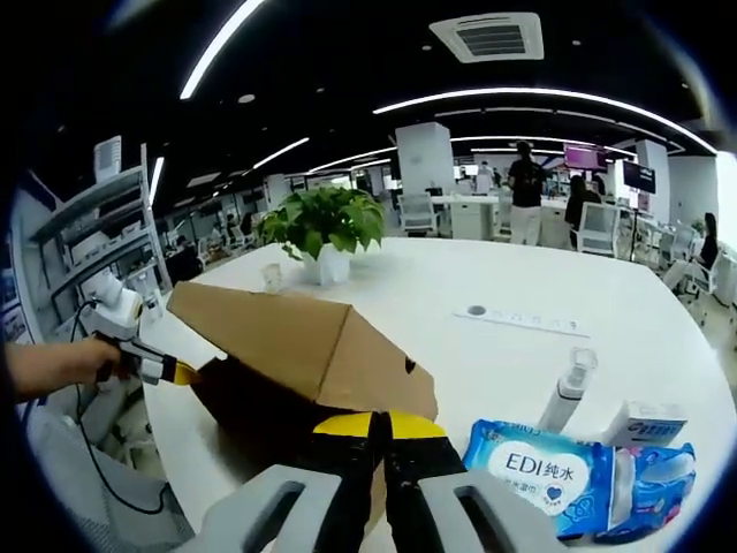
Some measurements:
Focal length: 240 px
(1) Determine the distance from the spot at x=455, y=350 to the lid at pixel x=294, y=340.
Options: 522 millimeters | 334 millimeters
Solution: 334 millimeters
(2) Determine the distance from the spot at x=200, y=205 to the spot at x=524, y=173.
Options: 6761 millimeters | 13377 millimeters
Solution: 6761 millimeters
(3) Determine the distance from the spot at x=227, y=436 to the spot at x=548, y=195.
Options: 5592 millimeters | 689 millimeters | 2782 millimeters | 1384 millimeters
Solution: 5592 millimeters
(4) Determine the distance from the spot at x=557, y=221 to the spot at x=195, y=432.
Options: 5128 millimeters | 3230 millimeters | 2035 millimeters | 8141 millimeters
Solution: 3230 millimeters
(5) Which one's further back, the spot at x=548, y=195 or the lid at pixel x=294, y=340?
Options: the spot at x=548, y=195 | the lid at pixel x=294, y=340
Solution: the spot at x=548, y=195
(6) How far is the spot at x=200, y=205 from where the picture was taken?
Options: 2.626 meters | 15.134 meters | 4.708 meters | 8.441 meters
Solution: 4.708 meters
